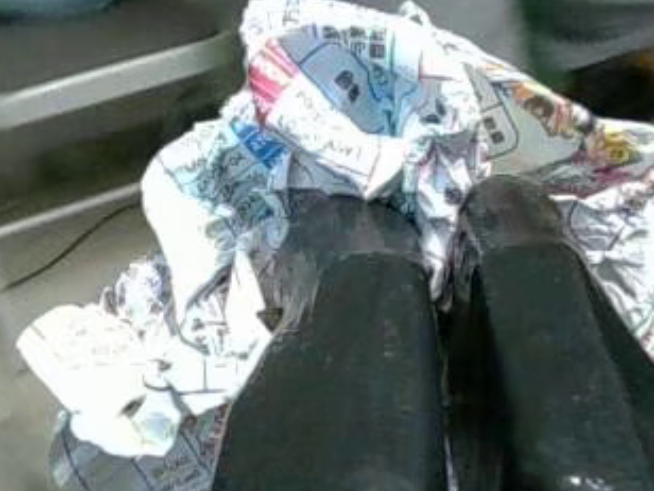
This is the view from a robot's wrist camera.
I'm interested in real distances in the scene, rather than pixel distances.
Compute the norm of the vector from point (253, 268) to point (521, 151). Around 36 mm.
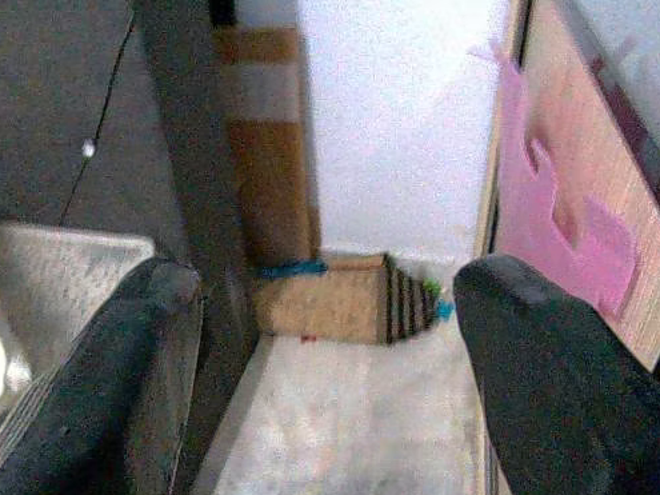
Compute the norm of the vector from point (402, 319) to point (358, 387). Around 188 mm.
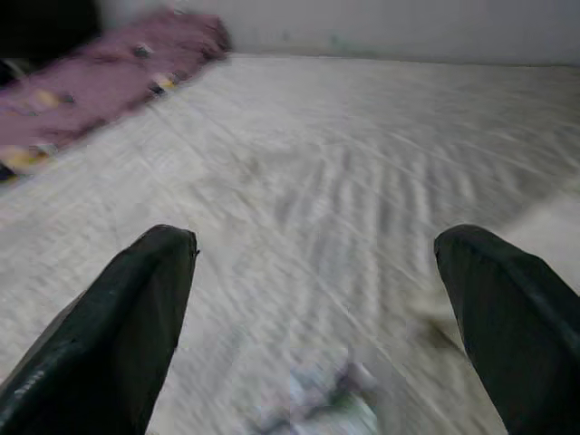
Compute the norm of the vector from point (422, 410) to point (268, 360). Around 140 mm.
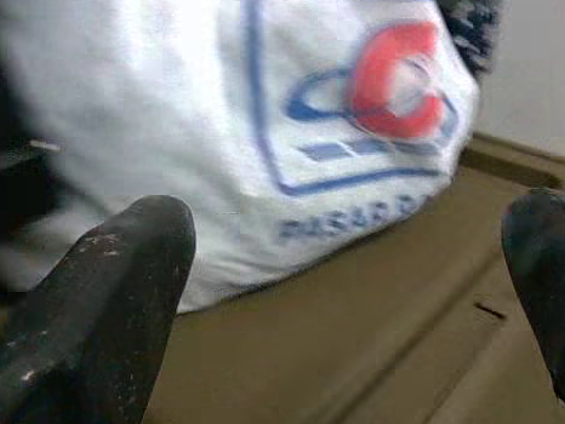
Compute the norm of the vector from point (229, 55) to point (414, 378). Around 165 mm.
